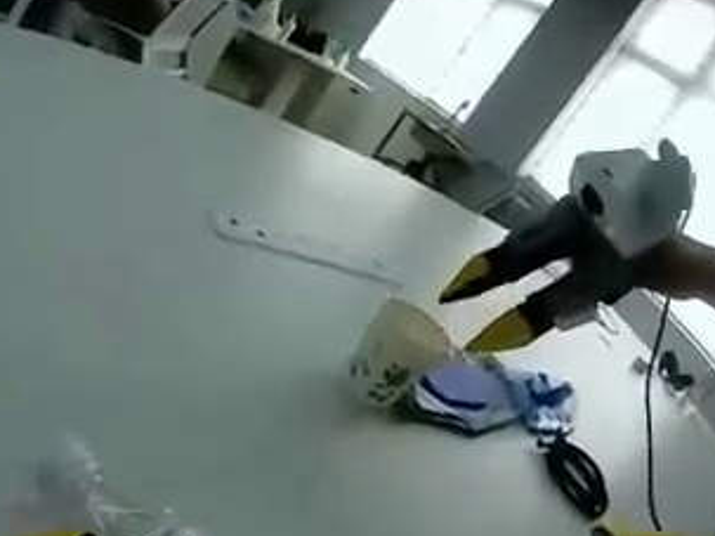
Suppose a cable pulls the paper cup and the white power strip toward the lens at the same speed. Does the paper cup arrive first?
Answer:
Yes
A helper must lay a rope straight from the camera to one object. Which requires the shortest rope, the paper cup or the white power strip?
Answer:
The paper cup
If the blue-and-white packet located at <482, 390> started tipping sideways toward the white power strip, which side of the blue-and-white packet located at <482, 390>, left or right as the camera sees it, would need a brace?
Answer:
Left
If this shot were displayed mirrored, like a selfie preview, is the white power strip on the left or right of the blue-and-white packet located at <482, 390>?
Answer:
Right
